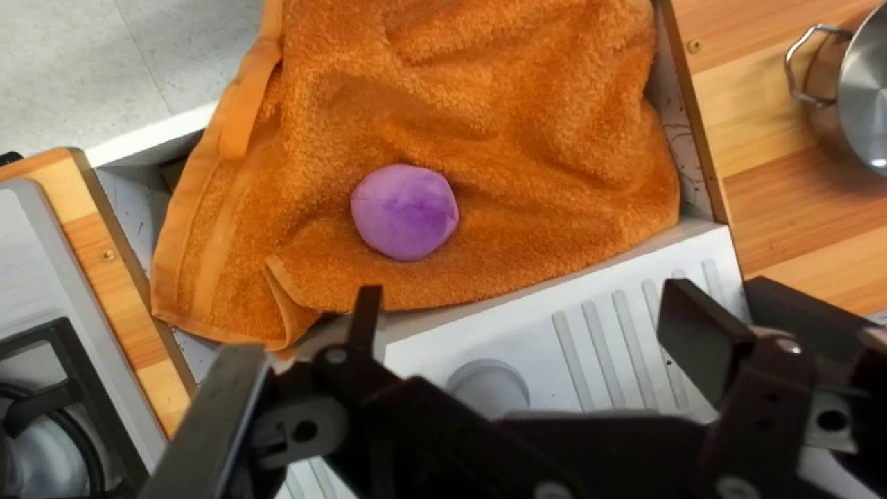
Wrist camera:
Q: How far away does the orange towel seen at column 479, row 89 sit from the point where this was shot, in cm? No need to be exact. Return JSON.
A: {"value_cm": 28}
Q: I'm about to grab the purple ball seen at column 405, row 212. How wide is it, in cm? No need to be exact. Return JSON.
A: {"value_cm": 6}
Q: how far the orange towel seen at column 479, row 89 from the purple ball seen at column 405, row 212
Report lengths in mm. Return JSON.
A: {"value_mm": 81}
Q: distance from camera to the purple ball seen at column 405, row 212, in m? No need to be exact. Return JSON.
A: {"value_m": 0.30}
